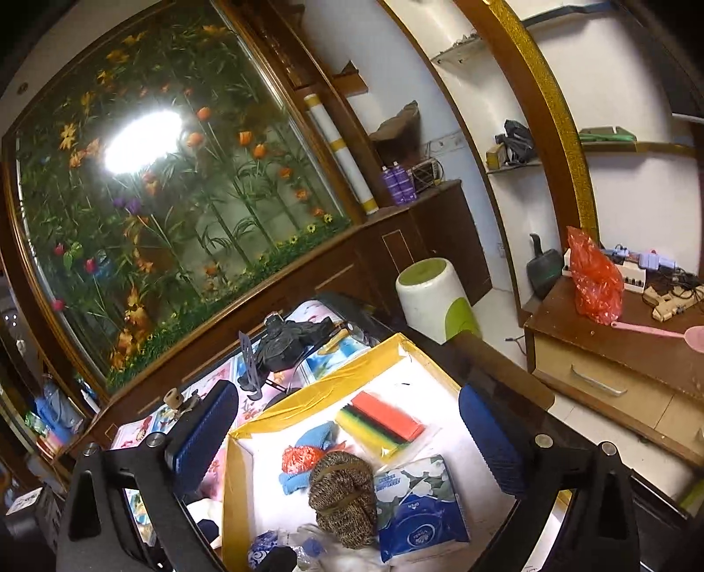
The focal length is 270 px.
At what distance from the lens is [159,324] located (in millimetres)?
1171

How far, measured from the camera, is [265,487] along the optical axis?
22.9cm

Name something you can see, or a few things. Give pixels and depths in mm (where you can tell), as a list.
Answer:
- tissue pack [418, 502]: 138 mm
- red bag [592, 277]
- yellow-rimmed white box [309, 391]: 282 mm

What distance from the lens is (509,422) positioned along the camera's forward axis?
0.227 feet

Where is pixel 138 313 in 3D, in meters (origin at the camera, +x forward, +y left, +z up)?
(1.096, 1.080, -0.052)

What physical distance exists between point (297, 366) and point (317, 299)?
0.772 feet

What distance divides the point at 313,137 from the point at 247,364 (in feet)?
4.133

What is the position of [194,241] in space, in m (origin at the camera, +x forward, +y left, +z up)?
(1.175, 0.763, 0.311)

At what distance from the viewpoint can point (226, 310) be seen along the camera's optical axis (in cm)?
121.6

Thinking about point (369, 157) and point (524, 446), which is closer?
point (524, 446)

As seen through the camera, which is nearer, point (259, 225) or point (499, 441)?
point (499, 441)

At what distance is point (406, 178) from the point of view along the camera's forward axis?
1.243 meters

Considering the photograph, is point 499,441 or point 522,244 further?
point 522,244

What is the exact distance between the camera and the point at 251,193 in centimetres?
123.3

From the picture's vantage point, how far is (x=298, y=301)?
1.333m

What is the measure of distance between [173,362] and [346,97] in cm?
184.2

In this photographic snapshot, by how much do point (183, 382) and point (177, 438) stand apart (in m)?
1.438

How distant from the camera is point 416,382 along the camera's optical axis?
26.3 cm
